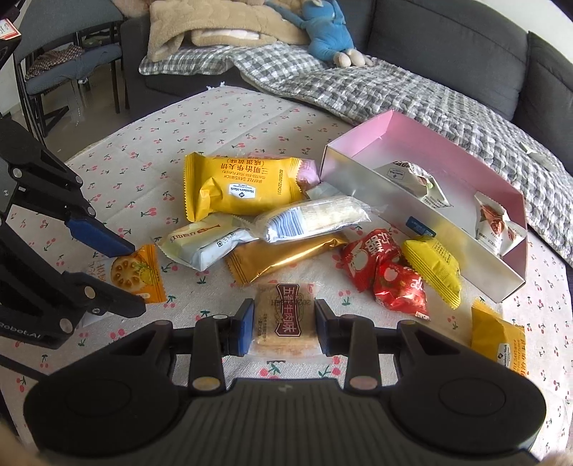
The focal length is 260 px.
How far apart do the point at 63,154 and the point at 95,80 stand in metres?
1.517

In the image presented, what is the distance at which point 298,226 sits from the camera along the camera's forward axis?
0.206m

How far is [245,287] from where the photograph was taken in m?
0.204

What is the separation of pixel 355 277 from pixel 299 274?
45 millimetres

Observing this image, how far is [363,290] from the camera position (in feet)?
0.635

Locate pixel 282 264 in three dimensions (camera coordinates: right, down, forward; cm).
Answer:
(-0.1, 1.7, 21.0)

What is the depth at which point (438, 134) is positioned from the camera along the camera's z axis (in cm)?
32.9

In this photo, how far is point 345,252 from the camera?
223mm

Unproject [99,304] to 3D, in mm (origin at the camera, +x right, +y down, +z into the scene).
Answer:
(-98, 32, 114)

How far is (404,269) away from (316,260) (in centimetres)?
7.4

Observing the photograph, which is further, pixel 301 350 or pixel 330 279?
pixel 330 279

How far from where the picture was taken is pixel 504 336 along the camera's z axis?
0.465 ft

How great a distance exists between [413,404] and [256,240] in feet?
0.627

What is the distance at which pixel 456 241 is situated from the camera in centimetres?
21.6

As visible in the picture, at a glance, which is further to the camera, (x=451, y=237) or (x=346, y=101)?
(x=346, y=101)

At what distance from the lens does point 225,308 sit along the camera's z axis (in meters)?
0.193

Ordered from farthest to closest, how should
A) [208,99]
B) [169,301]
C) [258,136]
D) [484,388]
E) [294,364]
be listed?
[208,99] → [258,136] → [169,301] → [294,364] → [484,388]
